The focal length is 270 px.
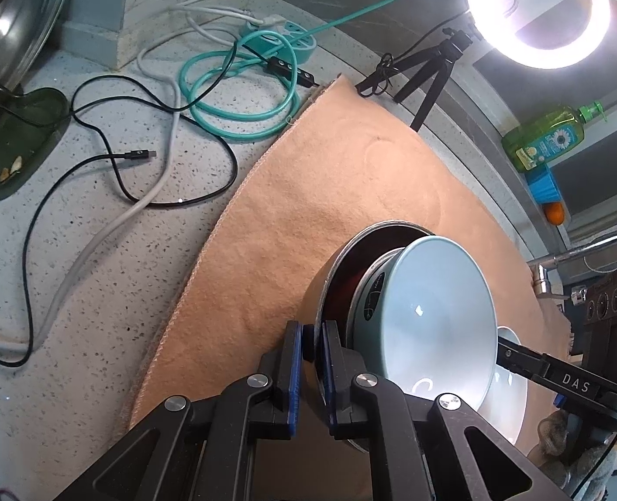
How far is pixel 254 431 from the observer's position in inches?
2.52

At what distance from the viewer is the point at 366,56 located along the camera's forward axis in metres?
0.374

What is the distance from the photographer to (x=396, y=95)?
40.3cm

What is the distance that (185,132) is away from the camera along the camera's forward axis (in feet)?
0.722

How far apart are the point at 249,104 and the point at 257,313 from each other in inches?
9.01

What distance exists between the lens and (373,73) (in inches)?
11.65

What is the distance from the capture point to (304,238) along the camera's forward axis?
205 millimetres

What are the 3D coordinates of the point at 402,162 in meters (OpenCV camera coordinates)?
(0.113, -0.107, 0.298)

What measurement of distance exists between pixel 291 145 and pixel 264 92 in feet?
0.422

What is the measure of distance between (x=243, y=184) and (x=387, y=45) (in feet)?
1.296

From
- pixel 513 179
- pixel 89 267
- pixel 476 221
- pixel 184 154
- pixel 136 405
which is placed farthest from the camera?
pixel 513 179

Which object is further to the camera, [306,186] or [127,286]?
[306,186]

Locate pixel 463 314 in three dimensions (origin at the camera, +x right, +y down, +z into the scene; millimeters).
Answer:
(99, 40, 147)

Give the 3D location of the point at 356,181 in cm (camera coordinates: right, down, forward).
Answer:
(4.6, -6.6, 24.8)

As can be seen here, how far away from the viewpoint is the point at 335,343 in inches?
3.94

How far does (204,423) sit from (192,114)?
0.830 ft

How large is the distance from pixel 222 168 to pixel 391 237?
0.160m

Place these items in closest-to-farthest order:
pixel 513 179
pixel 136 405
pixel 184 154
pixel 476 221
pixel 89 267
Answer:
pixel 136 405 < pixel 89 267 < pixel 184 154 < pixel 476 221 < pixel 513 179

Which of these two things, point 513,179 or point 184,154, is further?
point 513,179

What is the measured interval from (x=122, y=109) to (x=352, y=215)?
25.4 centimetres

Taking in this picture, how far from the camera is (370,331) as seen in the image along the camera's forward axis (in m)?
0.109

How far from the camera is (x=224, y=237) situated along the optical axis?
17.0 cm
